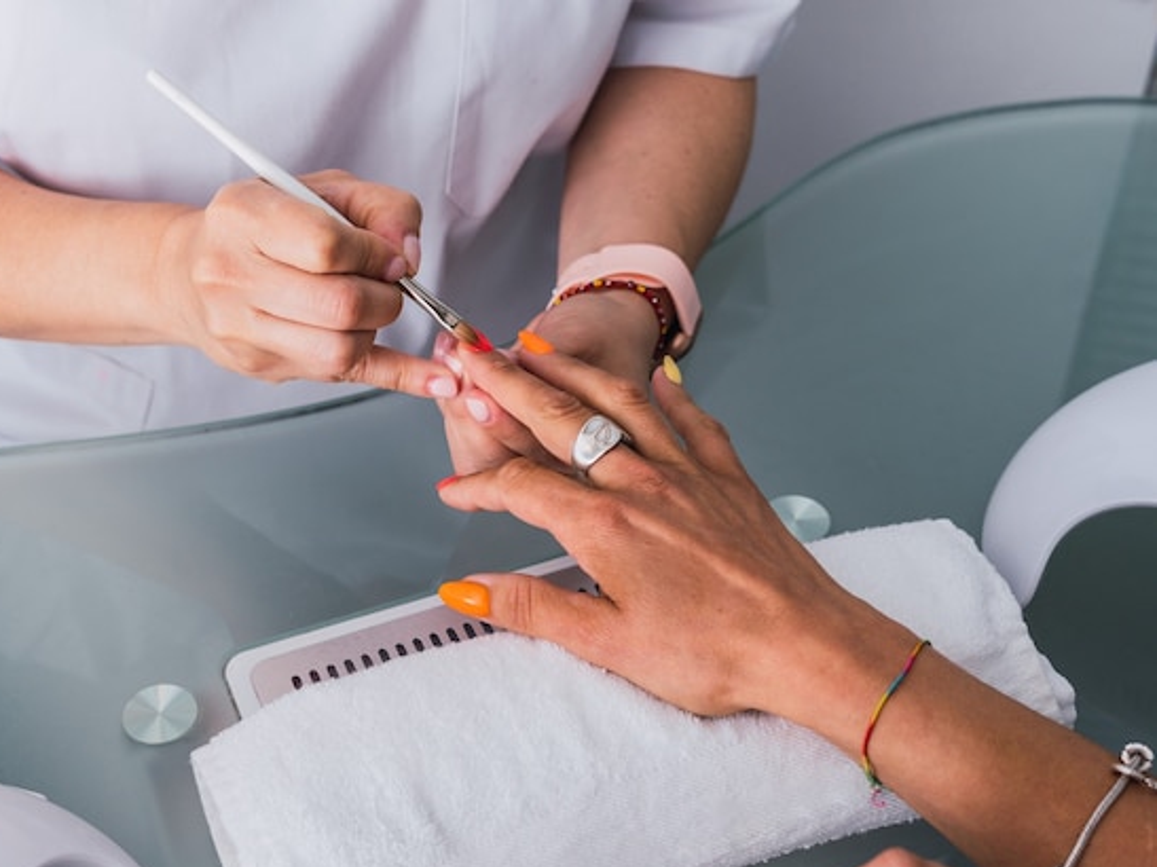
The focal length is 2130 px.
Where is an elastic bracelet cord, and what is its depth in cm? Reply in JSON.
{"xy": [878, 713], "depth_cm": 77.5}
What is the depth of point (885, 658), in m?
0.790
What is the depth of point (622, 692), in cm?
77.7
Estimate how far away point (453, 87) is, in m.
1.007
